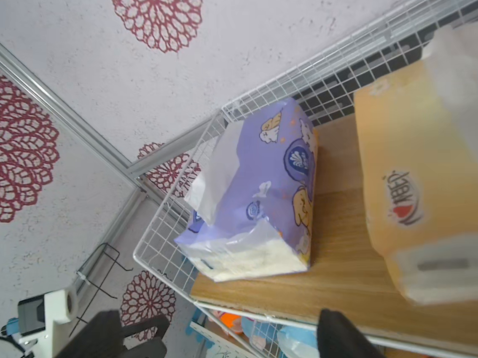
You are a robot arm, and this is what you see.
Is the purple pack seen at (x=248, y=233) less than 0.18 m from the gripper's fingertips? Format: JSON
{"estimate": true}
